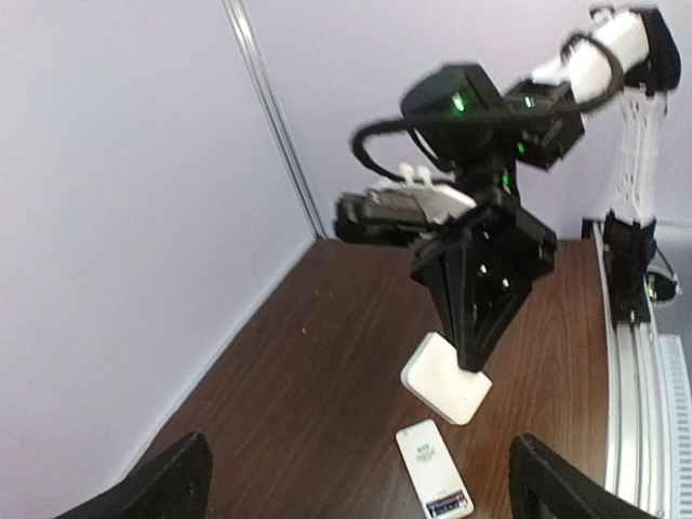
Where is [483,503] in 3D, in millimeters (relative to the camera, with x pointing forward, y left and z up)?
(345, -149, -269)

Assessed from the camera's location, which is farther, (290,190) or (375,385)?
(290,190)

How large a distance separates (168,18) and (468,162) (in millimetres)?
738

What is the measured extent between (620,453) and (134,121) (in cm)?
92.7

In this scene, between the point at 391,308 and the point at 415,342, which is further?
the point at 391,308

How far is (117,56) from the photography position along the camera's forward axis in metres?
0.504

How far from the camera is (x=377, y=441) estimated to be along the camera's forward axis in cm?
45.8

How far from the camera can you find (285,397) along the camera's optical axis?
0.568 meters

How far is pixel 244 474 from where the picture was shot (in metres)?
0.464

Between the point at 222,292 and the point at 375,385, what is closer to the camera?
the point at 375,385

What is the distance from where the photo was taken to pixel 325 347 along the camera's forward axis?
0.640m

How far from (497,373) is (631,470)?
23.9 centimetres

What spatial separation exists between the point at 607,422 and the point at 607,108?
562mm

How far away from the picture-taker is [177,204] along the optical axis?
671 mm

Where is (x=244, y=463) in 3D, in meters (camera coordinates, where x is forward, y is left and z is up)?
(0.480, 0.166, -0.291)

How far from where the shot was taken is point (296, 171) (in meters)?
0.979

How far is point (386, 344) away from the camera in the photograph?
602 mm

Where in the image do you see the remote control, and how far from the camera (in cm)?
(430, 467), 38.8 cm
